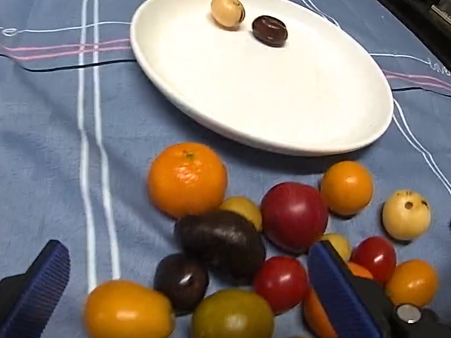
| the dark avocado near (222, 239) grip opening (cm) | 3.0 |
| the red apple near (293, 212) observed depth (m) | 0.182 |
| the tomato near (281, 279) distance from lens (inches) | 6.3 |
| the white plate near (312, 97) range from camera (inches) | 11.9 |
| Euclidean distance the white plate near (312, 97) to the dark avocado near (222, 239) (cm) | 19.9 |
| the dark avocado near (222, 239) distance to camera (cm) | 15.9 |
